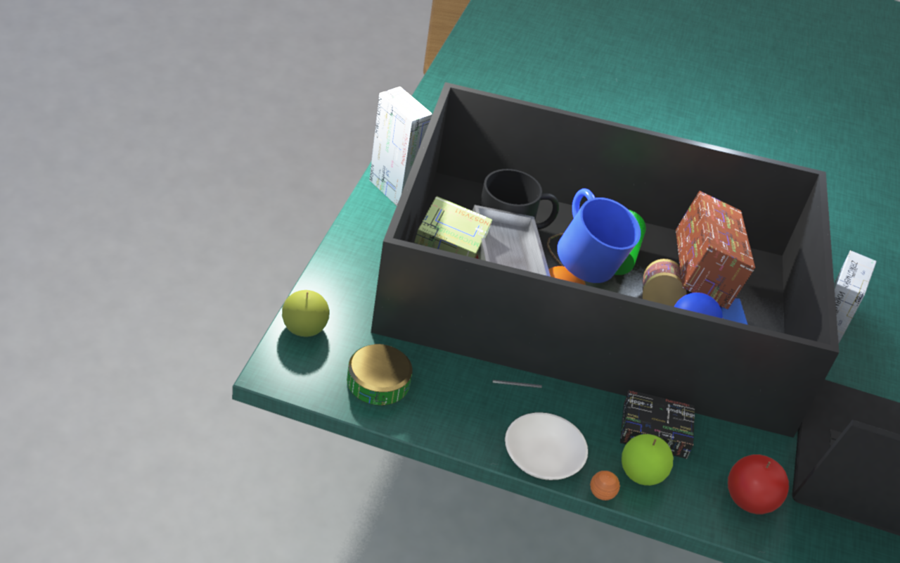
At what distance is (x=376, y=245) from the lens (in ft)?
5.72

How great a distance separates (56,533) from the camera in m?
2.11

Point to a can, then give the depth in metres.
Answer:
[379, 374], 1.505 metres

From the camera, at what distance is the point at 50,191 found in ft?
9.15

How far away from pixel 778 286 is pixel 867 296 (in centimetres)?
14.9

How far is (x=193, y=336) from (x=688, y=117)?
45.44 inches

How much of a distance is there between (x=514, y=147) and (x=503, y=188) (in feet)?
0.29

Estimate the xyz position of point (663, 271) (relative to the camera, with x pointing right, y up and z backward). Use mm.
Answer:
(306, 14, -1648)

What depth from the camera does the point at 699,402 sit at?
156.8 cm

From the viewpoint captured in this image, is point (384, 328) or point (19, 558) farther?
point (19, 558)

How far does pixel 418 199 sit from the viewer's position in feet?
5.59

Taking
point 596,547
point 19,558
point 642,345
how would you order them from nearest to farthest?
1. point 642,345
2. point 19,558
3. point 596,547

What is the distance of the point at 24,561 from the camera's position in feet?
6.75

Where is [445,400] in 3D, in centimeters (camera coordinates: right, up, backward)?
(-0.6, -15.8, -153.6)

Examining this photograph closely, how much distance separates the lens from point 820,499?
57.70 inches

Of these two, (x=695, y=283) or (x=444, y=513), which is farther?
(x=444, y=513)

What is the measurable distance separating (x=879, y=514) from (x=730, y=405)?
0.23 metres

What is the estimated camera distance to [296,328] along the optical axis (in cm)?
155.2
